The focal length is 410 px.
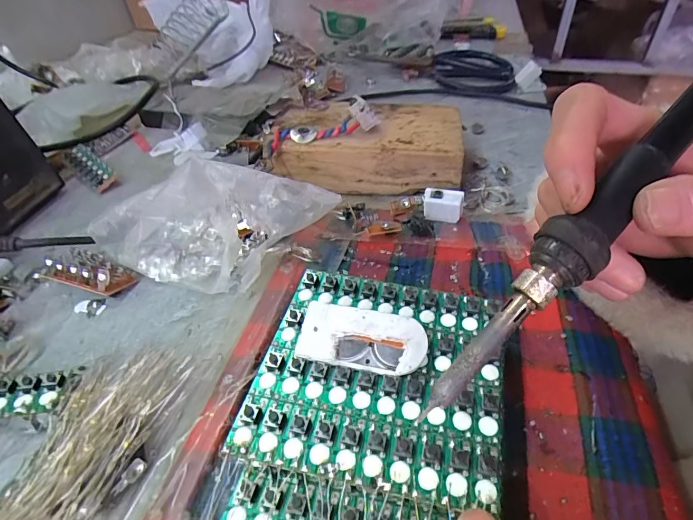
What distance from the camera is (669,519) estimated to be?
14.0 centimetres

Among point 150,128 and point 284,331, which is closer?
point 284,331

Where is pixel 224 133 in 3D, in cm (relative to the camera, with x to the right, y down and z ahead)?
(-11.1, -11.7, 39.1)

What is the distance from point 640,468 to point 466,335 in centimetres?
8.6

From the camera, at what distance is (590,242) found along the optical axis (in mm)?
119

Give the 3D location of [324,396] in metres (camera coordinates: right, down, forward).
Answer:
(-0.008, 0.052, 0.157)

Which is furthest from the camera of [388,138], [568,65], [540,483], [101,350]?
[568,65]

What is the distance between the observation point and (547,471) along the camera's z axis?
157 mm

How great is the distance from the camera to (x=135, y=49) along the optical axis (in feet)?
1.574

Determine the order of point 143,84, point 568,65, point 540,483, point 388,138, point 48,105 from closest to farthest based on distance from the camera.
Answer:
point 540,483 → point 388,138 → point 48,105 → point 143,84 → point 568,65

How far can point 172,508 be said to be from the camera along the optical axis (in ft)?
0.520

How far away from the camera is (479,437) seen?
140 millimetres

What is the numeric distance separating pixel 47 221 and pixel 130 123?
0.137 metres

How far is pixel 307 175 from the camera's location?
0.306m

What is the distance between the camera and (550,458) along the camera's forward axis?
16.0 centimetres

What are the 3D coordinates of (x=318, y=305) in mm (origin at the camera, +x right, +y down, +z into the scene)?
(-11, 19, 173)

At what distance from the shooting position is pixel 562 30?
1.427 meters

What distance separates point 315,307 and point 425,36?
510 mm

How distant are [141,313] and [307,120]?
7.13 inches

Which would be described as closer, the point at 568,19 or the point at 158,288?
the point at 158,288

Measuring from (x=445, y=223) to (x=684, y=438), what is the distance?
0.210 metres

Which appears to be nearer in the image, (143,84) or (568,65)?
(143,84)

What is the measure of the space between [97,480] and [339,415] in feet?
0.308
